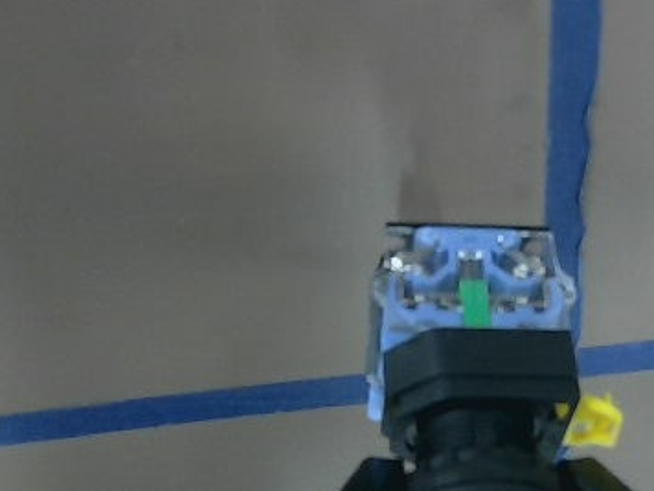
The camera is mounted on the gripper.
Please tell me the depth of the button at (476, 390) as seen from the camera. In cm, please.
around 13.9 centimeters
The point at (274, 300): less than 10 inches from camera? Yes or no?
yes
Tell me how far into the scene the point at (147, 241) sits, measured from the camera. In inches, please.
around 8.2 inches
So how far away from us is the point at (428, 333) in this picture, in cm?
around 14.6 centimeters
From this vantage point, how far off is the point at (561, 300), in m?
around 0.154 meters
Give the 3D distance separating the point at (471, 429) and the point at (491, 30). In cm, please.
around 8.7 centimeters
